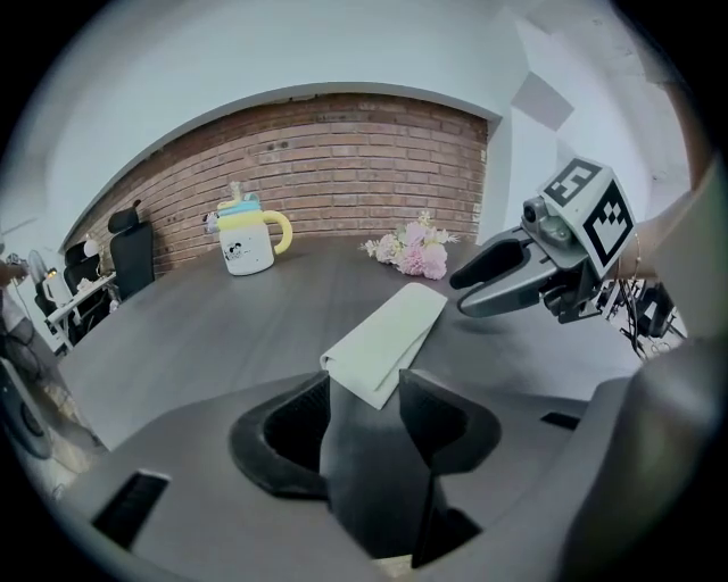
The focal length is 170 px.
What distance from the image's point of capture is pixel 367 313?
0.229 m

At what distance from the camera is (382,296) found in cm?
26.7

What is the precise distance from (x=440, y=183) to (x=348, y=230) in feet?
1.779

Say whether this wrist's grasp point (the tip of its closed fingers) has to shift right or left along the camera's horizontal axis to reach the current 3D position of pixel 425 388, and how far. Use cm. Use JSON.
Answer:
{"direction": "right", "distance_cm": 1.9}

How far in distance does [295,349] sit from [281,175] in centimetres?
86.0

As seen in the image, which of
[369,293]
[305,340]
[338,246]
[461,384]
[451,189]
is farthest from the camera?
[451,189]

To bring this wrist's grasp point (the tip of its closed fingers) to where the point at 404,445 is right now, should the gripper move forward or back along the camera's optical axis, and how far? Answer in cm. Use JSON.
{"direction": "back", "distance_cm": 2.0}

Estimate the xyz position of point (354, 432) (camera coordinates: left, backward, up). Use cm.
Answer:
(0.7, -9.9, -9.9)

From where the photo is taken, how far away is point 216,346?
0.540 ft

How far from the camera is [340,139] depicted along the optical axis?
2.089 feet

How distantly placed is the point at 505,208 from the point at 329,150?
89.8 cm

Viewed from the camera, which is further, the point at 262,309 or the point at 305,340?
the point at 262,309

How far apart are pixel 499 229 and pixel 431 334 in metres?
0.907

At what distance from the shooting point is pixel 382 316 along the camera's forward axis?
0.561 ft

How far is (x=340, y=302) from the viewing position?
0.252m

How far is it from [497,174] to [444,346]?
1.026 meters

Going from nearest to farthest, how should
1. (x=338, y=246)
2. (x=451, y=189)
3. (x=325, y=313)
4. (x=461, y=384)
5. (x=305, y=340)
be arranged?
(x=461, y=384)
(x=305, y=340)
(x=325, y=313)
(x=338, y=246)
(x=451, y=189)

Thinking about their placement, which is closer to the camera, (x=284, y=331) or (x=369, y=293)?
(x=284, y=331)

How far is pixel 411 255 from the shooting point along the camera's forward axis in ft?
1.031

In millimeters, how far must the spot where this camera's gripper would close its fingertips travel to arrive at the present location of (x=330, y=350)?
44

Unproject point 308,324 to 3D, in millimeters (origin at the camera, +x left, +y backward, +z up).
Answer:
(71, -209, -44)

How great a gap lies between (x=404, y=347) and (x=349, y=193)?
809mm

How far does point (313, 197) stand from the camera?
751 mm

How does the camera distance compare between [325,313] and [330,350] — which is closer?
[330,350]

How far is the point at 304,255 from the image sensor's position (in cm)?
47.6

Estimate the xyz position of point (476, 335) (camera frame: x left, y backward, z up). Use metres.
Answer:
(-0.131, -0.178, -0.055)

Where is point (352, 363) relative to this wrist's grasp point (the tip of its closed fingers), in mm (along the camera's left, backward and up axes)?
(18, -15, -3)
